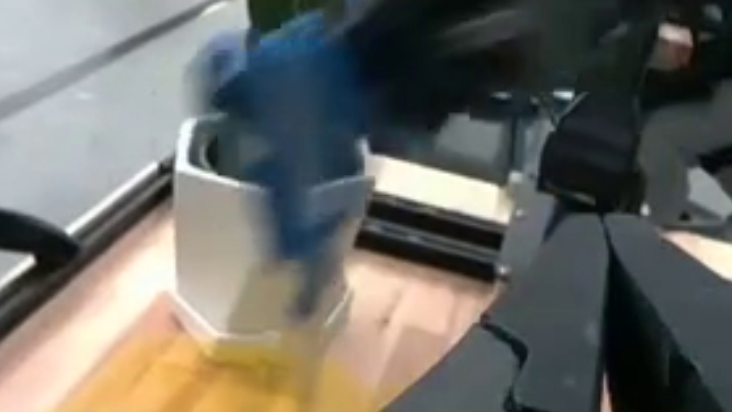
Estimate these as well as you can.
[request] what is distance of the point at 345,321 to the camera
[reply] About 67.4 centimetres.
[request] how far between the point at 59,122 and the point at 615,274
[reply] About 286.2 centimetres.
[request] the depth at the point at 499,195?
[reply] About 87.9 centimetres.
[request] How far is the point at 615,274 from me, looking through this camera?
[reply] About 8.5 centimetres.
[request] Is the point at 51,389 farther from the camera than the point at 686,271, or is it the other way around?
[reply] The point at 51,389.
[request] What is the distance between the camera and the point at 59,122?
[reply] About 277.8 centimetres.
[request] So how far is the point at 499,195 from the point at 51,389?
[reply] About 45.3 centimetres.
